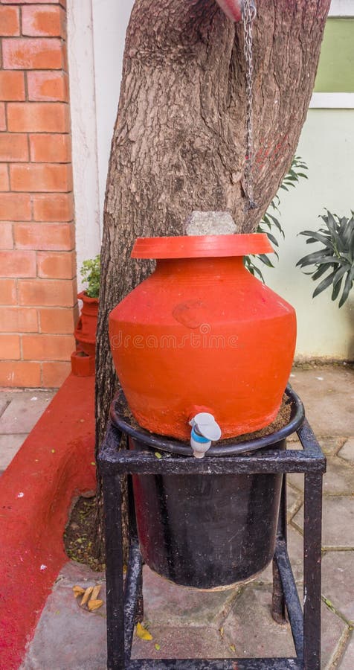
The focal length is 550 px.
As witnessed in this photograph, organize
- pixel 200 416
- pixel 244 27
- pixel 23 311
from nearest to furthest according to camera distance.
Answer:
pixel 200 416
pixel 244 27
pixel 23 311

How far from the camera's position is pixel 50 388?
321 cm

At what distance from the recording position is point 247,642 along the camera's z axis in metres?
1.61

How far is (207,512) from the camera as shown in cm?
126

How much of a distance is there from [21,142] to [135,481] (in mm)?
2119

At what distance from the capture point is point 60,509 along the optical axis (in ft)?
6.73

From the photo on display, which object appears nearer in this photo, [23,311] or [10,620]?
[10,620]

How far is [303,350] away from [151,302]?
2.86 m

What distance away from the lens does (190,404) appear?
114cm

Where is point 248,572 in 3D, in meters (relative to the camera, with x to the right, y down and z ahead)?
(0.17, 0.57, 1.34)

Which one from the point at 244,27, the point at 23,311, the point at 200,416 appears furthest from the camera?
the point at 23,311

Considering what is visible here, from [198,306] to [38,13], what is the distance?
92.0 inches

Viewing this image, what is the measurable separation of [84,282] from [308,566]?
7.39 feet

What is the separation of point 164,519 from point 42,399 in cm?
193

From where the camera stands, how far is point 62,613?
168 cm

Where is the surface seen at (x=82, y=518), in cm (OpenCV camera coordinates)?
(-36, 70, 212)

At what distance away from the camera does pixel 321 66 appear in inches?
135

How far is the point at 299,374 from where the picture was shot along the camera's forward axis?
148 inches

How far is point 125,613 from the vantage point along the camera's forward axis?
1.45 metres

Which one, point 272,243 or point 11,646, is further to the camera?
point 272,243

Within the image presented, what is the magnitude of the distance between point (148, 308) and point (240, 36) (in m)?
0.86

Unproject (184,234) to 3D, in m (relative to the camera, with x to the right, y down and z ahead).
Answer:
(0.02, -0.29, 1.58)
